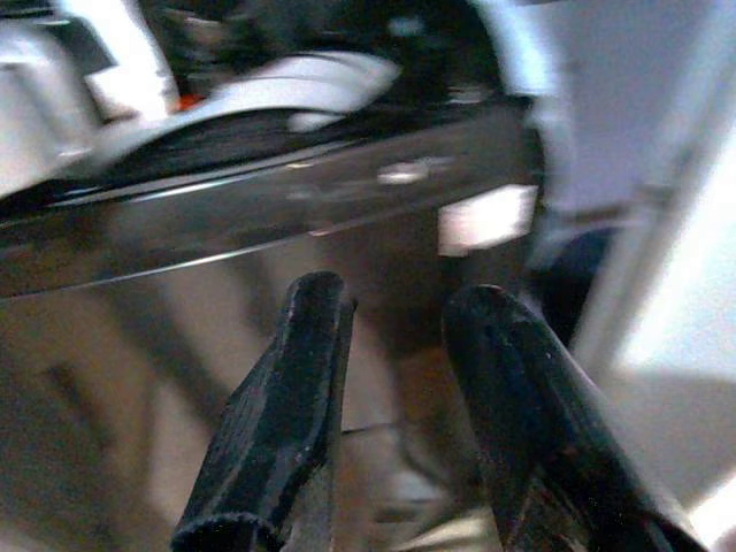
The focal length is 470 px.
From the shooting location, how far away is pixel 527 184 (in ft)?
1.026

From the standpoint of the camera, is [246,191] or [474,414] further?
[246,191]

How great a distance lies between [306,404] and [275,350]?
0.043 feet

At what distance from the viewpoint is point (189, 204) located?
266 mm

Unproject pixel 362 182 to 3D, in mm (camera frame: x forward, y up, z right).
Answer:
(285, 55, -3)

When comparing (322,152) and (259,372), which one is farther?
(322,152)

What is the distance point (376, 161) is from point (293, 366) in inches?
9.04

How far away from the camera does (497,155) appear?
0.297 m

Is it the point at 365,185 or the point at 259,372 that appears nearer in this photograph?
the point at 259,372

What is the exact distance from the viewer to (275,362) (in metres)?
0.068

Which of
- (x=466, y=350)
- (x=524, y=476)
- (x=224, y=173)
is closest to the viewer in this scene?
(x=524, y=476)

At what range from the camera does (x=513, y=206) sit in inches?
12.50

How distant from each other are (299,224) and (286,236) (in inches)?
0.44

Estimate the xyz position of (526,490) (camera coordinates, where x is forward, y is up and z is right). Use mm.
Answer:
(62, -29, 21)

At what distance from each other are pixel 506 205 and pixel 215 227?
7.51 inches

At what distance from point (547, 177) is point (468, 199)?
2.48 inches

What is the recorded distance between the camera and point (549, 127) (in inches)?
11.94

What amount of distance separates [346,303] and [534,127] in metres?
0.252

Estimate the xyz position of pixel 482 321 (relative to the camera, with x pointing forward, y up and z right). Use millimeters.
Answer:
(83, -9, 21)

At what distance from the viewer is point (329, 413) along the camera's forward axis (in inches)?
2.43

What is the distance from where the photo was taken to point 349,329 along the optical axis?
0.089 meters

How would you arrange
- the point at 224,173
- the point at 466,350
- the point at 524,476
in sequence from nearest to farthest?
the point at 524,476 → the point at 466,350 → the point at 224,173

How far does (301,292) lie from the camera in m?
0.090
